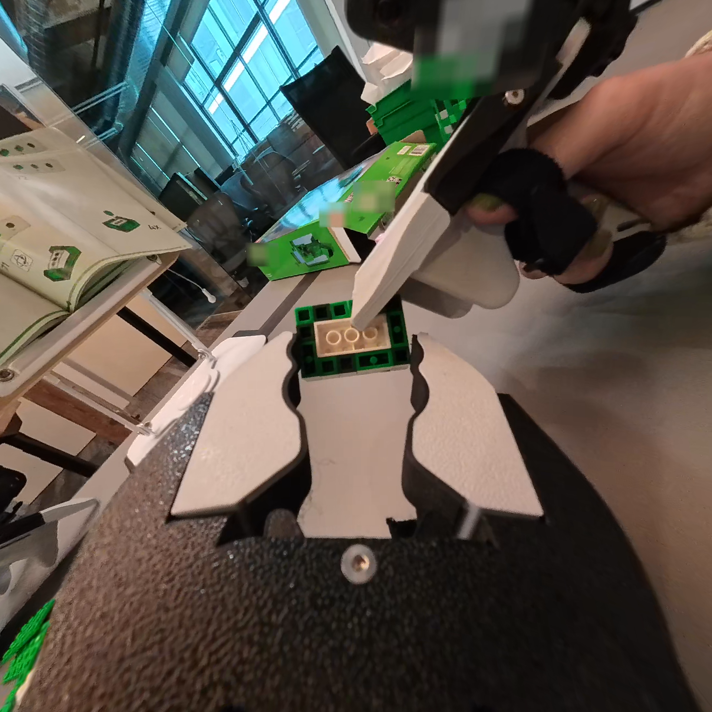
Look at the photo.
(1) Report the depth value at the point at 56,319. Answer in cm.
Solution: 30.2
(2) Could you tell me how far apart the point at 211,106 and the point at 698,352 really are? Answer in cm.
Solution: 682.9
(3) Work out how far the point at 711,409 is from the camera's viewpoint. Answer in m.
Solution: 0.125
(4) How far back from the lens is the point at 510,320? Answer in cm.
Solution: 21.4
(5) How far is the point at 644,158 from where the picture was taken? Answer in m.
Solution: 0.118
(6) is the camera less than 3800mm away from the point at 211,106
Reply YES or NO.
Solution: NO
